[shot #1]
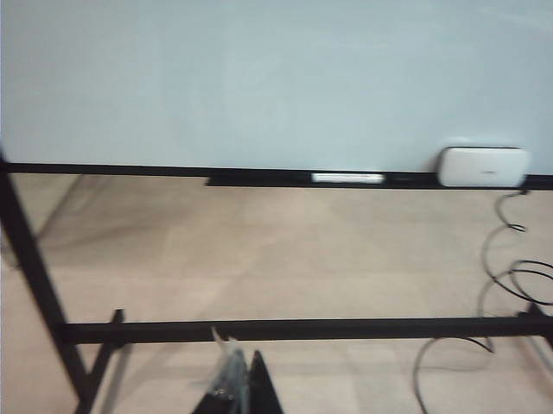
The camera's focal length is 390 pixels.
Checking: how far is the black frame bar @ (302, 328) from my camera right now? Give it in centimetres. Somewhere near 80.4 centimetres.
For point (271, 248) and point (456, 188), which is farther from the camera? Point (271, 248) is further away.
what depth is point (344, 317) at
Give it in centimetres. 126.3 centimetres, roughly.
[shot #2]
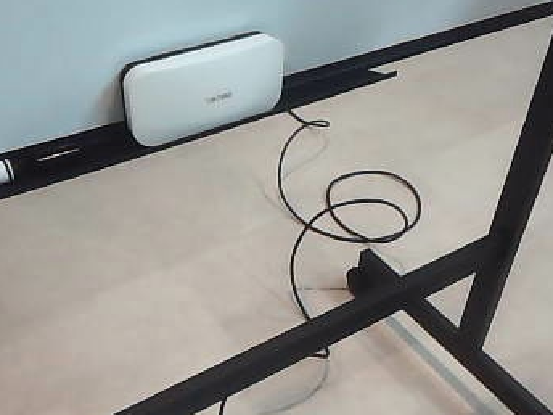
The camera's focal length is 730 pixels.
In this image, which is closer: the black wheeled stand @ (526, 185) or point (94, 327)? That's the black wheeled stand @ (526, 185).
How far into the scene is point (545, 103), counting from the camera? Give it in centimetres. 88.7 centimetres from the camera.
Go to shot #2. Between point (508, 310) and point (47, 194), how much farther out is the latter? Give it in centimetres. 23.1 centimetres, approximately.
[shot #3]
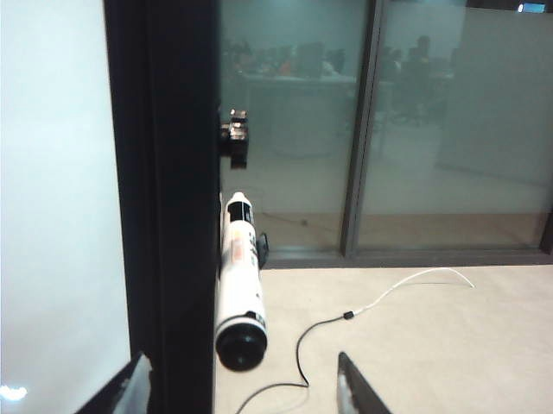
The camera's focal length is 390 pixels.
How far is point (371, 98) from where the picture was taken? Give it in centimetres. The depth is 161.9 centimetres.
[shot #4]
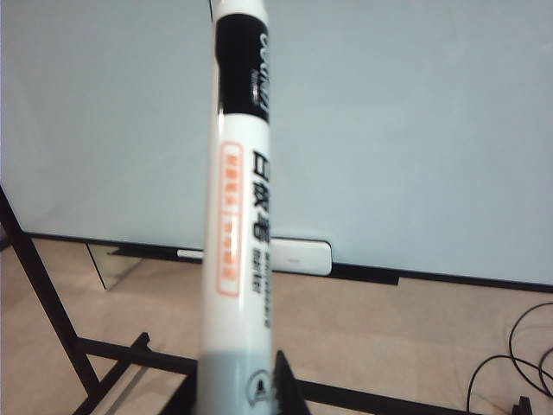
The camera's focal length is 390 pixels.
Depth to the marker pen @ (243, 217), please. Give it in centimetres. The marker pen @ (243, 217) sits about 8.6 centimetres away.
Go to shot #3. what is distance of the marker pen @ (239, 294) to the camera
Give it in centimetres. That's 12.7 centimetres.
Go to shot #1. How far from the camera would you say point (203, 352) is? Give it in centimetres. 114.1 centimetres, roughly.
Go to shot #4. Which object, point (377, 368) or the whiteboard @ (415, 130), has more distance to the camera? Farther: point (377, 368)
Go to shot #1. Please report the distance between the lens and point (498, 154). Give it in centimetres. The depth is 58.5 centimetres.
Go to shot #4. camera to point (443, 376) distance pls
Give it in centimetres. Approximately 125.2 centimetres.
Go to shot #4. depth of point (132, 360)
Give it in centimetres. It's roughly 107.1 centimetres from the lens.
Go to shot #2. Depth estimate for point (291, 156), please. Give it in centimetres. Approximately 173.9 centimetres.
